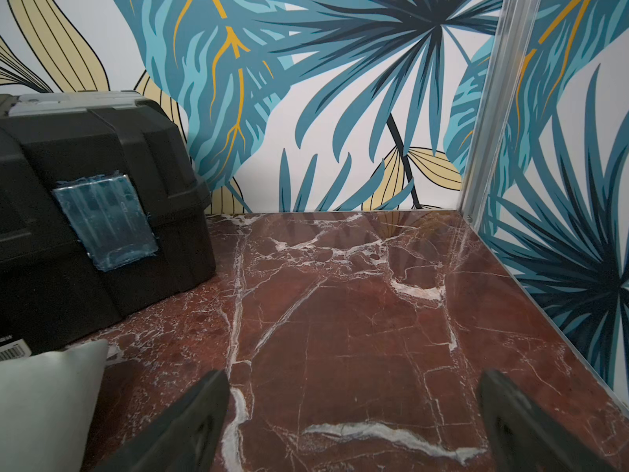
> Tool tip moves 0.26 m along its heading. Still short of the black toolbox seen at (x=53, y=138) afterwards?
no
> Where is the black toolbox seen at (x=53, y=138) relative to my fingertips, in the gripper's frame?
22.3 cm left, 5.8 cm up, 13.9 cm forward
